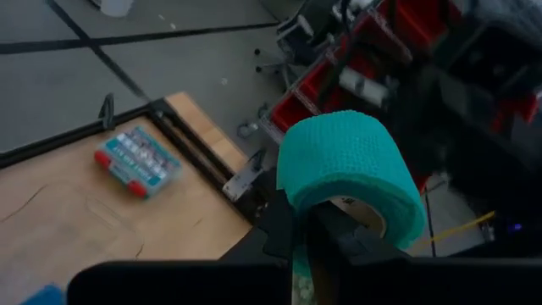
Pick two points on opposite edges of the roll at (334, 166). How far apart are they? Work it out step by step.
True size: about 5.4 cm
Opposite edges: (279, 149), (418, 192)
Size in the image = sqrt((418 - 279)^2 + (192 - 149)^2) = 145 px
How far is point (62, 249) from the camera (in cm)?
45.1
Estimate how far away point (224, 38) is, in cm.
297.0
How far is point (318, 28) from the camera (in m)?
2.807
